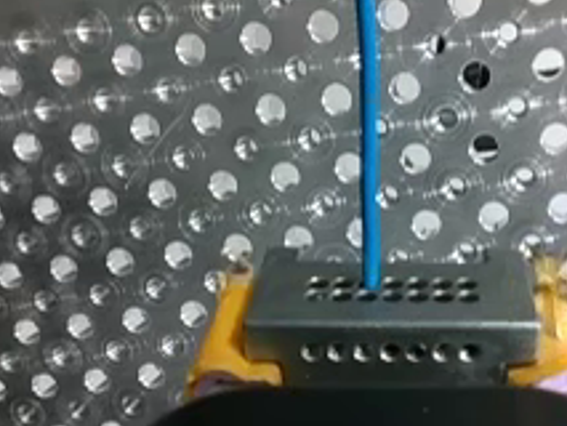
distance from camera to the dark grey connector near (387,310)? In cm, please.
11.8
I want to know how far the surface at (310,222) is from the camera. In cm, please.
24.5
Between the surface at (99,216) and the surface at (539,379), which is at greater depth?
surface at (99,216)
